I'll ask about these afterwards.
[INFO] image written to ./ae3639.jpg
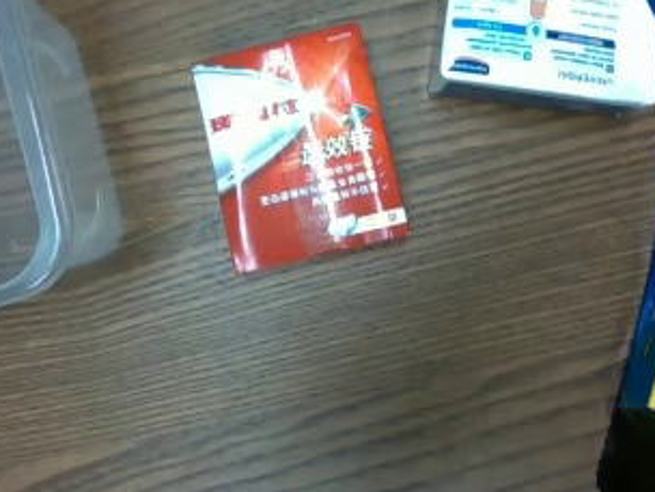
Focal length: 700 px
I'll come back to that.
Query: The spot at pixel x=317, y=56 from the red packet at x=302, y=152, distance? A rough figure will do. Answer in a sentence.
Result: The straight-line distance between the spot at pixel x=317, y=56 and the red packet at x=302, y=152 is 38 millimetres.
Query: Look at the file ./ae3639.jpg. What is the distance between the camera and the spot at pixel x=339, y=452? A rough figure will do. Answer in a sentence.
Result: From where the picture was taken, the spot at pixel x=339, y=452 is about 307 millimetres away.
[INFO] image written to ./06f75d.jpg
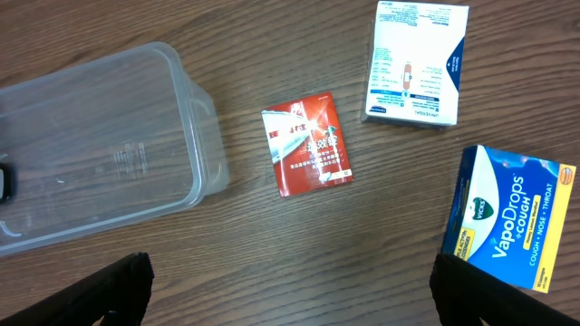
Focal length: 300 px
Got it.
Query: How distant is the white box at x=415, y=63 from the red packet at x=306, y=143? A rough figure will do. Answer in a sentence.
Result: distance from the red packet at x=306, y=143 to the white box at x=415, y=63 is roughly 120 millimetres
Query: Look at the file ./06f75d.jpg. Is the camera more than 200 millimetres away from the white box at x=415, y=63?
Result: yes
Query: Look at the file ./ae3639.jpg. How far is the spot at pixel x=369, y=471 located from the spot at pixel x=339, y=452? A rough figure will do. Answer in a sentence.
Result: Between the spot at pixel x=369, y=471 and the spot at pixel x=339, y=452, the distance is 15 millimetres.
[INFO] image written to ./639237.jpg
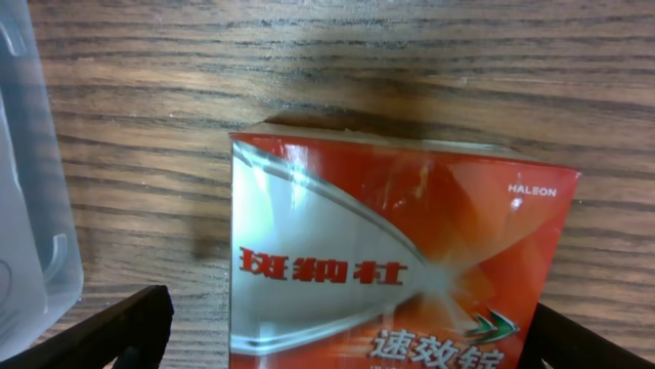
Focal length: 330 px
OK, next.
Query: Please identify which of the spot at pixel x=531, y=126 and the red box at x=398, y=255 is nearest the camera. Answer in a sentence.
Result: Of the spot at pixel x=531, y=126 and the red box at x=398, y=255, the lower depth value goes to the red box at x=398, y=255.
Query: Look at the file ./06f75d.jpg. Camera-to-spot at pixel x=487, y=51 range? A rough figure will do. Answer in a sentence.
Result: From where the picture was taken, the spot at pixel x=487, y=51 is about 287 millimetres away.
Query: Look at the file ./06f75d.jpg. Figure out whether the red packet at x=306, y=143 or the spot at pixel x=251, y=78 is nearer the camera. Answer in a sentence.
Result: Between the spot at pixel x=251, y=78 and the red packet at x=306, y=143, the lens is nearest to the red packet at x=306, y=143.
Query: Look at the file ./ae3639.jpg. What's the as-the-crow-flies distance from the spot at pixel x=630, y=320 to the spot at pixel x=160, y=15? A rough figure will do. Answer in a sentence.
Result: The distance separating the spot at pixel x=630, y=320 and the spot at pixel x=160, y=15 is roughly 239 millimetres.
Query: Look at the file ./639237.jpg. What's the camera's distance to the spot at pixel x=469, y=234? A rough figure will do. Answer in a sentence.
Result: The image puts the spot at pixel x=469, y=234 at a depth of 68 millimetres.
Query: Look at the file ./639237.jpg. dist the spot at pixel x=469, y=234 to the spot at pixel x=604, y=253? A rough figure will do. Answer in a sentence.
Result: The estimated distance from the spot at pixel x=604, y=253 to the spot at pixel x=469, y=234 is 65 millimetres.
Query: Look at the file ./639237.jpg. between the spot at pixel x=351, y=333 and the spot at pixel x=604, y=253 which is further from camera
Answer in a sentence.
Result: Comparing how far the spot at pixel x=351, y=333 and the spot at pixel x=604, y=253 are from the camera, the farther is the spot at pixel x=604, y=253.
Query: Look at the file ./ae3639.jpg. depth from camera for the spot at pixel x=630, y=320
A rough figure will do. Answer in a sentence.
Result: The distance between the camera and the spot at pixel x=630, y=320 comes out to 302 millimetres.
